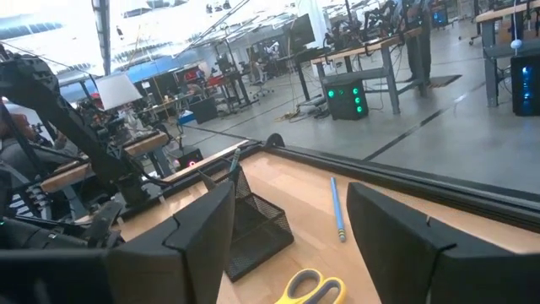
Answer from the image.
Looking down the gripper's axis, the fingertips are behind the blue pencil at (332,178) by 37.3 centimetres.
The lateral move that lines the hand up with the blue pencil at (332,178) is 11.0 centimetres to the right.
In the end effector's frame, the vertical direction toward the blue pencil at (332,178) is down.
